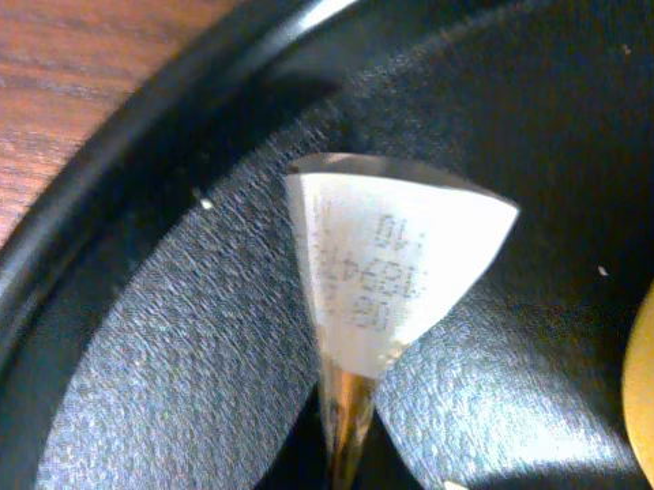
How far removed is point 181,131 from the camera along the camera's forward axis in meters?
0.07

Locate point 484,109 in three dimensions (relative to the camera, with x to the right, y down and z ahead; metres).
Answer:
(0.030, -0.026, 0.082)

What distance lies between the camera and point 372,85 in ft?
0.26

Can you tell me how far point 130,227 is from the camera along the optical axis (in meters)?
0.08

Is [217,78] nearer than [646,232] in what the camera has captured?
Yes

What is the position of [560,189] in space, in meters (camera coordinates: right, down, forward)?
(0.047, -0.011, 0.088)

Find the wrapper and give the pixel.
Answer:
[391,259]

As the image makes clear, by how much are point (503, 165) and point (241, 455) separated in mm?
86

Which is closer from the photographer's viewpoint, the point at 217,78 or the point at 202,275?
the point at 217,78

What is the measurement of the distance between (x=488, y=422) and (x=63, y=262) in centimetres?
9.5

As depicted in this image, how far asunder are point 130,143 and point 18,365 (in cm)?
5.1

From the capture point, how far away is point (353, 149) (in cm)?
8.3

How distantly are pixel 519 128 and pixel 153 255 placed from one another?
0.07 metres

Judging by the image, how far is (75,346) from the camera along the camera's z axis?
9.0 centimetres

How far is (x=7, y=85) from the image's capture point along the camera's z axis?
8.2 cm

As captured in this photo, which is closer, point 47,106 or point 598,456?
point 47,106

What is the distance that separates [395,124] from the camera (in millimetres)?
82

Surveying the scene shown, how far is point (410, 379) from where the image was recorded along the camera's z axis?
98mm
